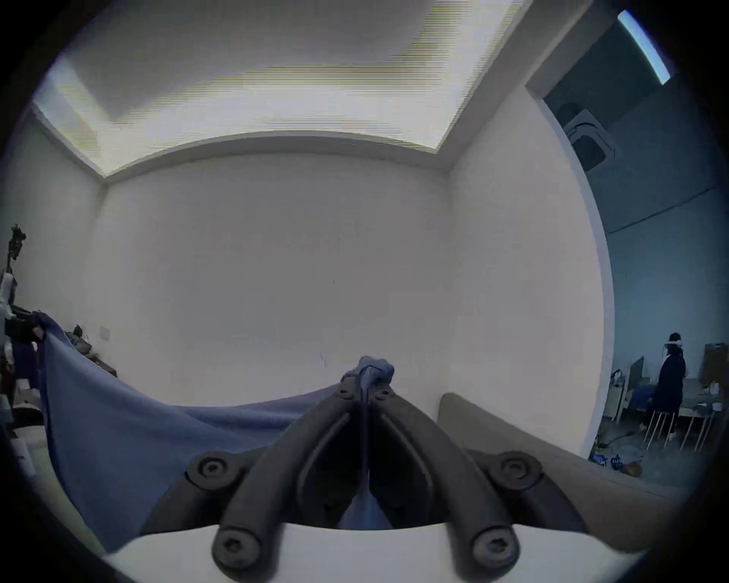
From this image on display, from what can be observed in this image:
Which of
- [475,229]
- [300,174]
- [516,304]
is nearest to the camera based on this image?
[516,304]

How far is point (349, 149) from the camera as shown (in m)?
1.167

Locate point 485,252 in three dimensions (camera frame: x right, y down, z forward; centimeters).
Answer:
(56.8, -18.8, 90.9)

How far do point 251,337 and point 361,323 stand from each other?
57.5cm

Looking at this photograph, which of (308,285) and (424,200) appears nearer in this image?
(308,285)

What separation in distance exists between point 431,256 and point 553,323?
0.777m

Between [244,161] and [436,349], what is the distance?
167.1 centimetres

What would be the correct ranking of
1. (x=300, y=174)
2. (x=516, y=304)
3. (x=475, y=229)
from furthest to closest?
(x=300, y=174)
(x=475, y=229)
(x=516, y=304)

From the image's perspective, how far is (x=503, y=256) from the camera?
2.548 feet

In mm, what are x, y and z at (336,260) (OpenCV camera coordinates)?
(-143, -162, 1113)

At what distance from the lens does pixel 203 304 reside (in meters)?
0.985

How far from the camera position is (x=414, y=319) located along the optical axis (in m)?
1.124

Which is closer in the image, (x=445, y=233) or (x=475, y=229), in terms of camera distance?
(x=475, y=229)

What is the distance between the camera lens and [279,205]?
3.653ft

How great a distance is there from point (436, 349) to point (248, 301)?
3.414 feet

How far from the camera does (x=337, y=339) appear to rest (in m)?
1.060

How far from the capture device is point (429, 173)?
1.265m

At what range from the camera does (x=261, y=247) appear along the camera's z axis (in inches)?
42.14

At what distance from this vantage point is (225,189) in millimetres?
1084

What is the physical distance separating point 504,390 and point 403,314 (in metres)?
0.622

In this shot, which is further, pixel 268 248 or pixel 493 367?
pixel 268 248

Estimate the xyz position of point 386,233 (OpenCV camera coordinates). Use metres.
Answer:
(0.123, -0.322, 1.168)

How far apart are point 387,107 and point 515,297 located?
1.166 m
